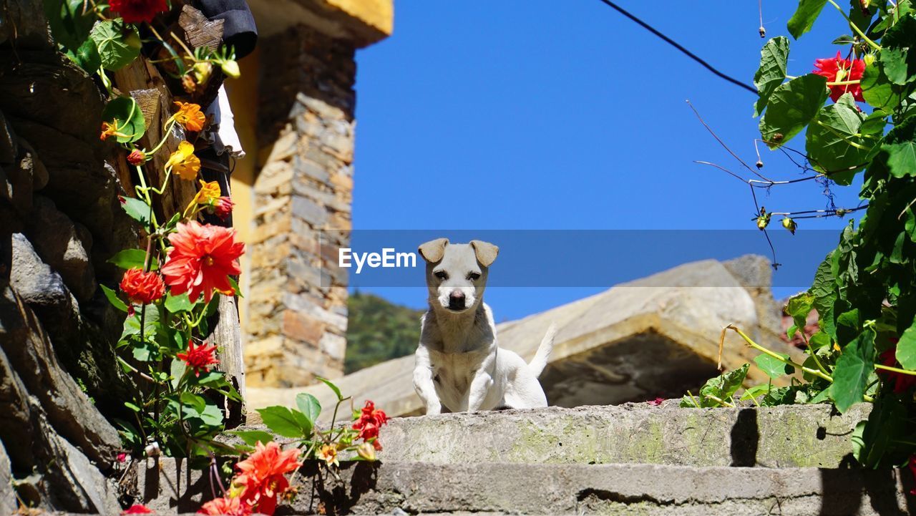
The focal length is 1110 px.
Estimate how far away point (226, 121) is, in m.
4.148
